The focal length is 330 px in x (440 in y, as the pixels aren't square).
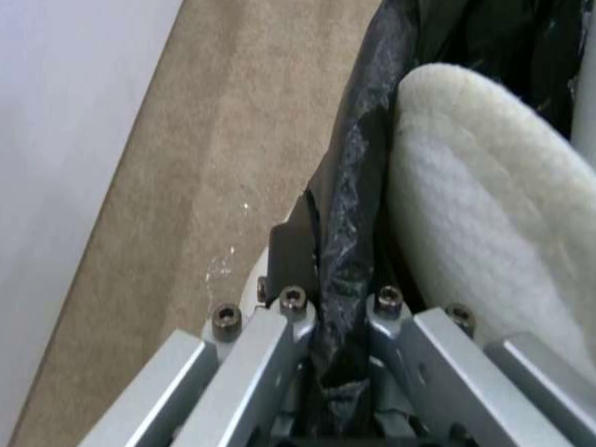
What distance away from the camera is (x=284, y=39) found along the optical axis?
2.409ft

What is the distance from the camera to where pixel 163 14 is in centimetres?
63.3

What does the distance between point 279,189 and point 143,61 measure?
0.29m

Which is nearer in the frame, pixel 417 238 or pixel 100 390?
pixel 417 238

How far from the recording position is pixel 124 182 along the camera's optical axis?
54.6 centimetres

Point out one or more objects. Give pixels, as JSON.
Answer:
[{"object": "black bag", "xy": [364, 144]}]

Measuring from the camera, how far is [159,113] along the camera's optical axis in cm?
60.9

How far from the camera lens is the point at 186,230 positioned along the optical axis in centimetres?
53.3

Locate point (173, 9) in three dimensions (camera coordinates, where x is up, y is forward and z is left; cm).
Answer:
(33.0, 67.5, 25.7)

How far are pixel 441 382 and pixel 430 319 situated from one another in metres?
0.01

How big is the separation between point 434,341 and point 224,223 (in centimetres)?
49.2

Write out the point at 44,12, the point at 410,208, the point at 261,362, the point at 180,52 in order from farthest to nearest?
the point at 180,52, the point at 44,12, the point at 410,208, the point at 261,362

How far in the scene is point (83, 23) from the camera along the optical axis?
40.2cm

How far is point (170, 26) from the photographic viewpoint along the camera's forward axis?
0.67 m

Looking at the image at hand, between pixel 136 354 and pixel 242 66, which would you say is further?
pixel 242 66

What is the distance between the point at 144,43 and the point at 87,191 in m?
0.23

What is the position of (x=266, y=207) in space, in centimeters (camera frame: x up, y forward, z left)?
(2.1, 57.2, 5.4)

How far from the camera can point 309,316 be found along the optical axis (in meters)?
0.10
